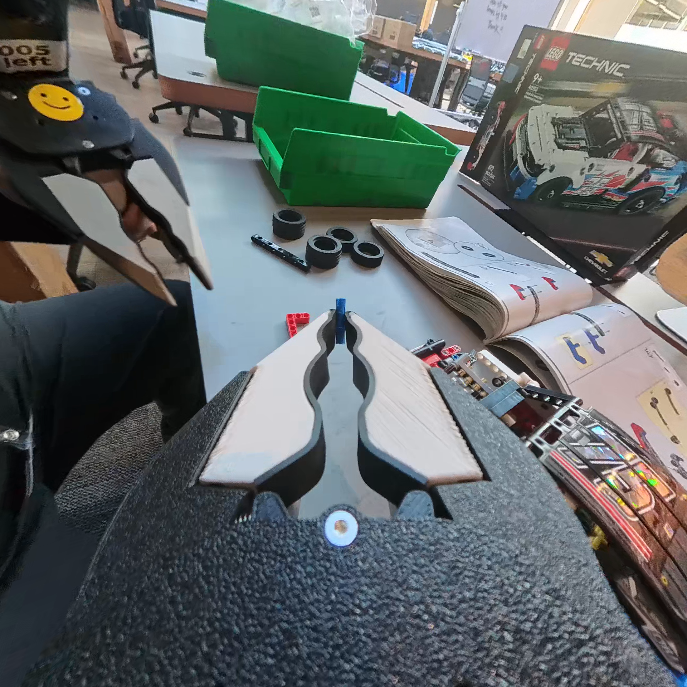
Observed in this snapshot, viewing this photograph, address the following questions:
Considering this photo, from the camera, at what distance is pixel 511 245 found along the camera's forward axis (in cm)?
50.9

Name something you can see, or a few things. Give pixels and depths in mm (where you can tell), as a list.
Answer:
- small blue pin [340,308]: 143 mm
- long black beam [279,253]: 348 mm
- open instruction booklet [483,275]: 338 mm
- red beam [297,322]

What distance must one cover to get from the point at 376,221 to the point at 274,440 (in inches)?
17.62

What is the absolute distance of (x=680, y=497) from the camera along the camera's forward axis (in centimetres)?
16.3

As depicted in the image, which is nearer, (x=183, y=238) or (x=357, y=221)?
(x=183, y=238)

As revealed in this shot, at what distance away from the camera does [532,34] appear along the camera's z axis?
1.783 ft

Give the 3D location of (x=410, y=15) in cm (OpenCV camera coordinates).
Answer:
(89.8, -437.0, 383.7)

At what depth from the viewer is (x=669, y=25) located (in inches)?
176.10

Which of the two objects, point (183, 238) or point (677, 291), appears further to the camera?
point (677, 291)

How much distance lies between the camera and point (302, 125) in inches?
20.78

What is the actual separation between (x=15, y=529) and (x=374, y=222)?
1.615 ft

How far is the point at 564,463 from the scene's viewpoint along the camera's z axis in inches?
6.28

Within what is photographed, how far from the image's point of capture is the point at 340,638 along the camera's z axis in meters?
0.040

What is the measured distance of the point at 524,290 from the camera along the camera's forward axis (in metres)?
0.322

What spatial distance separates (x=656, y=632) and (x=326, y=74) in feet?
2.721

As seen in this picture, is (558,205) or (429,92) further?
(429,92)

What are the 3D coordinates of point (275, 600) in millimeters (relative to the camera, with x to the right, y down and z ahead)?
(-10, 38, 43)

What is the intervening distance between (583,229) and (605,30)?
308.13 inches
